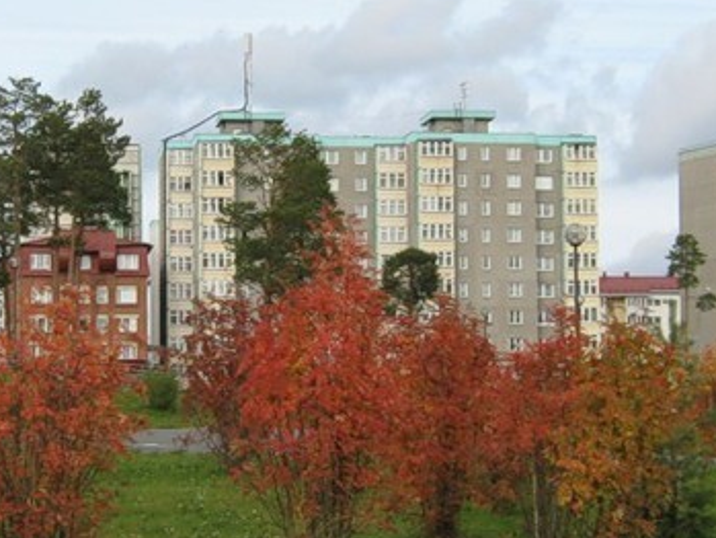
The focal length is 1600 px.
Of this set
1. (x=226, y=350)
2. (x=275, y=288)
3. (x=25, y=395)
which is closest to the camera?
(x=25, y=395)

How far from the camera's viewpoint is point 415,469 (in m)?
16.1

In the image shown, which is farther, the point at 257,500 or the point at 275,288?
the point at 275,288

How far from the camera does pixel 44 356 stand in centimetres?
1365

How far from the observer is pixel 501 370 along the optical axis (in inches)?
612

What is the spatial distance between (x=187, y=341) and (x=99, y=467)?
1235cm

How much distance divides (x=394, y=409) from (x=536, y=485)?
1.76 m

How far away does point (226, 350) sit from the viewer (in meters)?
24.7

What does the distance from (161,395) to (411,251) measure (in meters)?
21.1

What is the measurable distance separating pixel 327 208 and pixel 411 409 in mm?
2211

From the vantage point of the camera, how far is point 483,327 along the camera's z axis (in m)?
19.1

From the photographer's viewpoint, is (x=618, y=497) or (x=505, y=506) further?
(x=505, y=506)

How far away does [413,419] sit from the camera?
14855 mm

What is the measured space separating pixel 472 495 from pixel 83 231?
35.1 meters

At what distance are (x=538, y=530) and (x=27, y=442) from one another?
475 cm

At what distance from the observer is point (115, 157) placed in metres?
48.6

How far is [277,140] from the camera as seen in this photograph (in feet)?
178

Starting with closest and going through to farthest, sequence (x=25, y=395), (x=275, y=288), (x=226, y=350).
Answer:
1. (x=25, y=395)
2. (x=226, y=350)
3. (x=275, y=288)

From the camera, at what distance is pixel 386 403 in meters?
13.8

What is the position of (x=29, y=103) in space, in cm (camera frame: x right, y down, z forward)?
(-972, -491, 4709)

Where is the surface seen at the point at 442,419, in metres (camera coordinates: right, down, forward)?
(0.87, 1.57, 16.79)

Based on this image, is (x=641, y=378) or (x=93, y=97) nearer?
(x=641, y=378)

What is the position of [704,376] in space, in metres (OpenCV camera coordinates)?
(3.86, 1.21, 18.37)
